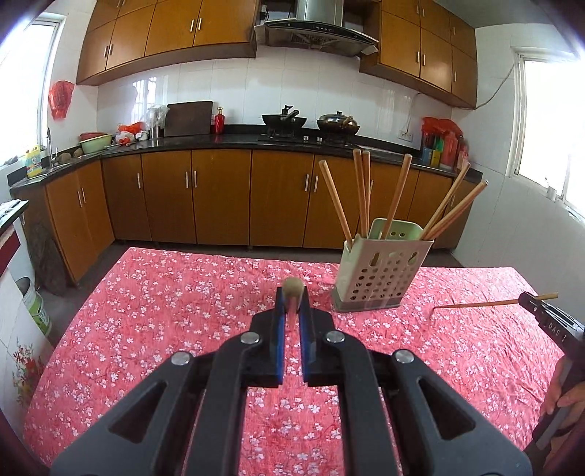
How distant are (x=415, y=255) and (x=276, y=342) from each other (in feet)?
0.948

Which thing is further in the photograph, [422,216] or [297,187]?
[422,216]

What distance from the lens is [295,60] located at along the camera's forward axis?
1.379 m

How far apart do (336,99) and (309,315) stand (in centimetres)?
191.7

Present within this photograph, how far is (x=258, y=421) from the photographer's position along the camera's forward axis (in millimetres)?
180

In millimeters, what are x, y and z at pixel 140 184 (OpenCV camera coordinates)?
(-1003, -362, 1218)

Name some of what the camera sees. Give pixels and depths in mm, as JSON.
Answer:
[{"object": "tablecloth", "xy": [154, 304], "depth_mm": 300}, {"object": "holder", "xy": [380, 273], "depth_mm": 307}]

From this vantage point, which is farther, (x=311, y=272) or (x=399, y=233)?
(x=311, y=272)

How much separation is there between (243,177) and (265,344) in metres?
1.309

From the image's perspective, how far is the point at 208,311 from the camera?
1.021 ft

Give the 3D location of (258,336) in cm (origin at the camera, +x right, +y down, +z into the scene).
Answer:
(-1.2, 3.6, 7.8)

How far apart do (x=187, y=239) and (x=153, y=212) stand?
31.7 cm

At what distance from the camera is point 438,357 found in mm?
256

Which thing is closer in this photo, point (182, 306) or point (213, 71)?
point (182, 306)

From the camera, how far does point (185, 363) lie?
62 mm

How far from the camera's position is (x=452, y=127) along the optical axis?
1496mm

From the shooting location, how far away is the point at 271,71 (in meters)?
1.411

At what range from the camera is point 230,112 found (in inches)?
60.78
